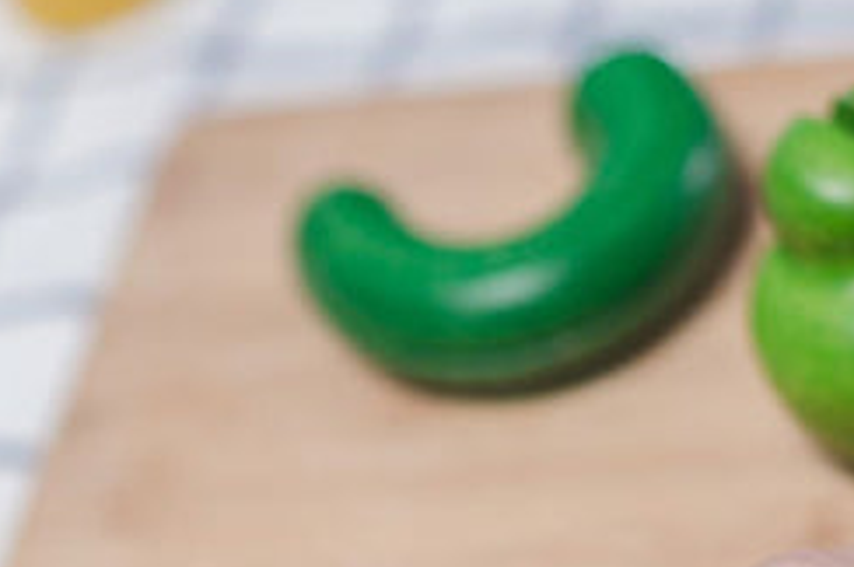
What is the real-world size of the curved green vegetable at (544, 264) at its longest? Probably 3.5 inches.
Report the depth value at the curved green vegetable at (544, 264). That's 27.0 inches.
